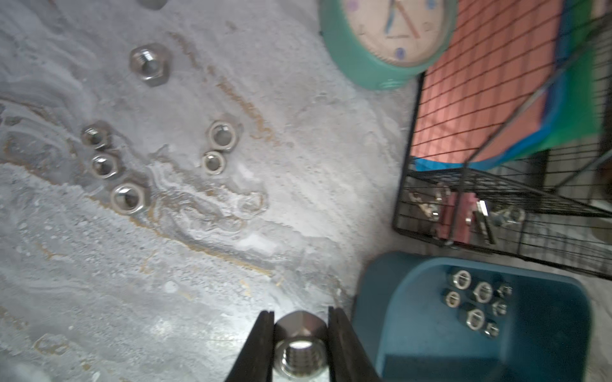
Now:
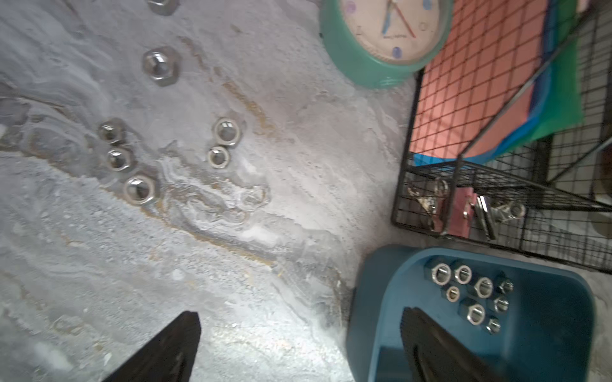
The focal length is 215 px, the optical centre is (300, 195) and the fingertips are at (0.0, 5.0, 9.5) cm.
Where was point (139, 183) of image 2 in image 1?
[128, 191]
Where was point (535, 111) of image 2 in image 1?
[547, 120]
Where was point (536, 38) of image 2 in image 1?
[549, 43]
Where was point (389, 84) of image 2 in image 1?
[391, 86]
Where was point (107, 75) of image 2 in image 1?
[90, 73]
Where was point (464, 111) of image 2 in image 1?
[470, 117]
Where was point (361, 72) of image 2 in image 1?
[363, 73]
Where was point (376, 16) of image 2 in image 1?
[379, 15]
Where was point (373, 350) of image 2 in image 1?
[378, 358]
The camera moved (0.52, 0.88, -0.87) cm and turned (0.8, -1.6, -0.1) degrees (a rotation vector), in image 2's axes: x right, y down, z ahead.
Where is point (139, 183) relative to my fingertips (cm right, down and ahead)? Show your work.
In image 1: (128, 191)
Lens distortion: small, but non-square pixels can throw off triangulation
Depth by eye ≈ 18.8 cm
Right of the camera = (x - centre x) * depth / focal length = (139 - 300) * 18.8 / 215 = -14.1 cm
Down from the camera = (y - centre y) * depth / focal length = (183 - 195) * 18.8 / 215 = -1.0 cm
Offset = (right, down, depth) - fingertips = (-14.1, -1.0, 18.8) - (0.0, 5.0, 9.5) = (-14.1, -6.0, 9.3) cm
Is that point where the fingertips would close? no
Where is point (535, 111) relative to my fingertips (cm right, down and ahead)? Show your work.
In image 1: (547, 120)
Lens distortion: small
Corrected for the turn = (547, 120) rotated by (-0.8, 1.6, 0.1) degrees = (560, 121)
Shift in x = 560 - 535 = 25 px
Pixels from centre = 560 - 300 = 260 px
Depth = (focal length * move right - pixels from centre * move ahead) / shift = (215 * 0.52 - 260 * (-0.87)) / 25 = (111.8 - (-226.2)) / 25 = 338 / 25 = 13.5 cm
Right of the camera ≈ 14.8 cm
Down from the camera ≈ -5.0 cm
Offset = (right, down, depth) - fingertips = (14.8, -5.0, 13.5) - (0.0, 5.0, 9.5) = (14.8, -10.0, 4.0) cm
Is that point where the fingertips would close? no
